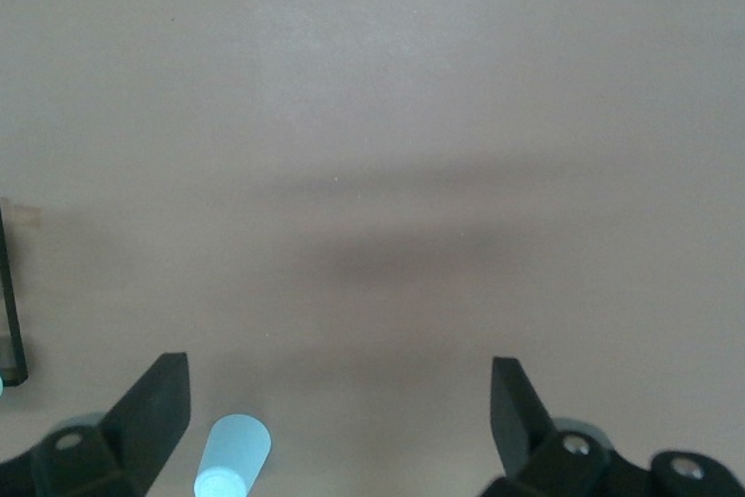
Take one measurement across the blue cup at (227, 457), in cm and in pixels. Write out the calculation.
Physical span ≈ 6.7 cm
Edge pixels: (203, 449), (260, 468)
Span in the image = √((260 - 203)² + (468 - 449)²) = 60 px
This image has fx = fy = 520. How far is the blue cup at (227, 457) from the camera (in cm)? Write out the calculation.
Distance from the camera = focal length × physical span / span in the image = 520 × 6.7 / 60 = 58.1 cm
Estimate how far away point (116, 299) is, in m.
0.595
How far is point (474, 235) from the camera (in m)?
0.582
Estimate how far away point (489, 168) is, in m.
0.569
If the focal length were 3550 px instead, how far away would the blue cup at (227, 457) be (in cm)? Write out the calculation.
Distance from the camera = focal length × physical span / span in the image = 3550 × 6.7 / 60 = 396.4 cm
